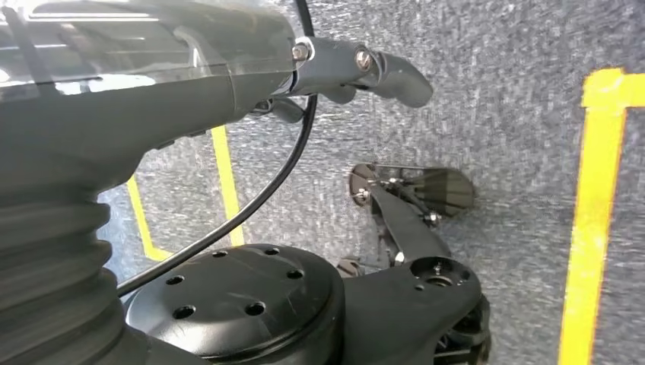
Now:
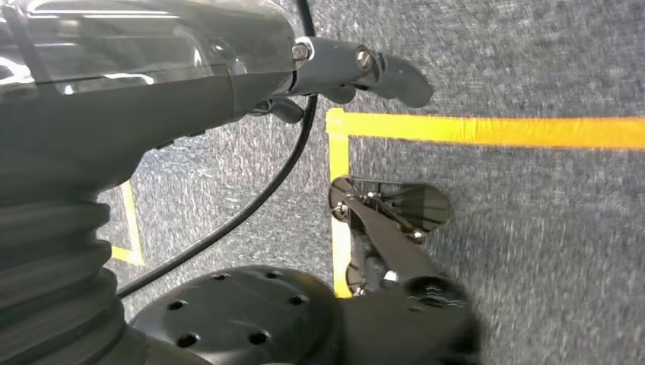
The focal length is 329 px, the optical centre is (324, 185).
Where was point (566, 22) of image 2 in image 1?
out of view
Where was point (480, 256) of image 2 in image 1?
[502, 242]
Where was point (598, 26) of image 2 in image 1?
out of view
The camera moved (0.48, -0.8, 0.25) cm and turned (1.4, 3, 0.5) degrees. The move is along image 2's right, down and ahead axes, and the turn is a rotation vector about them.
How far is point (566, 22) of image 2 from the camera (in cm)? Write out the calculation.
In image 1: out of view, so can't triangulate
Depth by eye ≈ 25.6 cm
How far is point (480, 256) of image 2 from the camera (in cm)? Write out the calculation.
In image 1: (502, 242)
Lens distortion: small
With the camera's turn undone = (502, 242) rotated by (-1.4, -3, -0.5) degrees = (482, 247)
Parallax in y = 247 − 256 = -9 px, too small to triangulate
Depth by eye ≈ 32.8 cm
